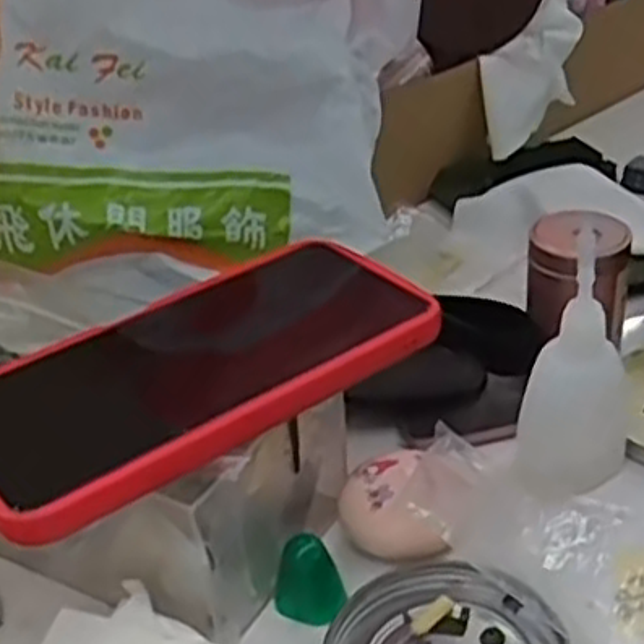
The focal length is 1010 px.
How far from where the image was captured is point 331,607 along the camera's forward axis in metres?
0.35

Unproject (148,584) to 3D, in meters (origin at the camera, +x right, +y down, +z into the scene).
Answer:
(-0.058, 0.089, 0.345)

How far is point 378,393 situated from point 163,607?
0.14 meters

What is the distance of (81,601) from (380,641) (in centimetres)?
11.1

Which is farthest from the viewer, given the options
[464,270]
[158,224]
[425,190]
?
[425,190]

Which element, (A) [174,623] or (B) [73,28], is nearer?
(A) [174,623]

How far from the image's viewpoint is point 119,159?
0.49 m

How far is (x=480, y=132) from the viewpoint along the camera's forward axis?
0.61 meters

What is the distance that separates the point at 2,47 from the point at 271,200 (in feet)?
0.45

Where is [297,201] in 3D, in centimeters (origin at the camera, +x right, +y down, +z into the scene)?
(-1.2, -5.8, 49.6)

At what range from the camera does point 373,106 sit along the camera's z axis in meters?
0.52

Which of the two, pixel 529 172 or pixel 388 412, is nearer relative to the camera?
pixel 388 412

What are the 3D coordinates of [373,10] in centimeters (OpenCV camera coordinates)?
(2.7, -15.8, 51.9)

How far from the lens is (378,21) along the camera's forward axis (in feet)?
1.70

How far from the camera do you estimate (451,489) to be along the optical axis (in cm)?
36.9

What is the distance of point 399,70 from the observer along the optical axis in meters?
0.57

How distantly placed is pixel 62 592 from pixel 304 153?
0.23m

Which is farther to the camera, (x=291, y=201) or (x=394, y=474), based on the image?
(x=291, y=201)

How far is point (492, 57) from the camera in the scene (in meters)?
0.59

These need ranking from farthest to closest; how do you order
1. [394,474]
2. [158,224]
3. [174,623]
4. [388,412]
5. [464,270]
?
[464,270], [158,224], [388,412], [394,474], [174,623]

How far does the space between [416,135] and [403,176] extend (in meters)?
0.03

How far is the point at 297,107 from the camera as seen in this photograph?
488 millimetres

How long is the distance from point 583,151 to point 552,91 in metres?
0.04
